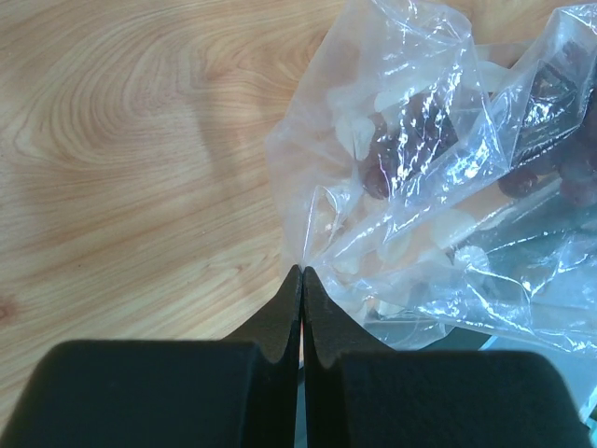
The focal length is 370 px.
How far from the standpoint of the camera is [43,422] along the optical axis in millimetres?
28

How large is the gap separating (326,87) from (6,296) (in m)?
0.17

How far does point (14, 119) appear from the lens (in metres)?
0.12

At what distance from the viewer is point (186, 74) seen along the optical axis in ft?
0.49

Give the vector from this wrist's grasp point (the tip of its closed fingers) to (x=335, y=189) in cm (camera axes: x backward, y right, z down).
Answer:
(-5.4, 1.8, -4.1)

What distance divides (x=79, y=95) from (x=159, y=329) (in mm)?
104

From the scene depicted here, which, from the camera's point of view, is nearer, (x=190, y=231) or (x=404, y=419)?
(x=404, y=419)

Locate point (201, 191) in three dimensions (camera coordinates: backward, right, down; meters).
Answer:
(-0.165, -0.047, -0.016)

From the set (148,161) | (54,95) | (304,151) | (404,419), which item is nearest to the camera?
(404,419)

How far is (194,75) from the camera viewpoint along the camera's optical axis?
0.15 metres

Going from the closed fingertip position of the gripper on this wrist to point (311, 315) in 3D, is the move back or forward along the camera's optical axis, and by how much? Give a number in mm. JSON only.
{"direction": "back", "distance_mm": 54}

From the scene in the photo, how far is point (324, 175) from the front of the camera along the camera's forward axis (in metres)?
0.20

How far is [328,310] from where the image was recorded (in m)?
0.10

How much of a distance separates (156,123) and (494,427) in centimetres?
15.3

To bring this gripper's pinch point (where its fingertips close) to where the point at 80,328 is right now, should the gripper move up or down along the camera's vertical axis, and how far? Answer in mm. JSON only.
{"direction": "down", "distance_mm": 21}

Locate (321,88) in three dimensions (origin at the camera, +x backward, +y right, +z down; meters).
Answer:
(-0.194, 0.009, -0.074)

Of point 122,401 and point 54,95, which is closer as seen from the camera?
point 122,401

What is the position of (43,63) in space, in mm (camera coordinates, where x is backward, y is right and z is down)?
(-123, -89, -56)

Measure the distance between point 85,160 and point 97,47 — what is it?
41 mm

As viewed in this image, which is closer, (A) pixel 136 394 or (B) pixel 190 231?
(A) pixel 136 394

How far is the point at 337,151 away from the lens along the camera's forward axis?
0.675ft

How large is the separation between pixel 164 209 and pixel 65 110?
0.167 ft

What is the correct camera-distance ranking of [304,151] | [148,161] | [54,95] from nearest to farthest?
[54,95], [148,161], [304,151]

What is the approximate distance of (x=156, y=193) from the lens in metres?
0.15

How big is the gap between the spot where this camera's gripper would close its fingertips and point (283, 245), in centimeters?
5.1

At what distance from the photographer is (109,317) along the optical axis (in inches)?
6.08

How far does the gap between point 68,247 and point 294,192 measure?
0.10m
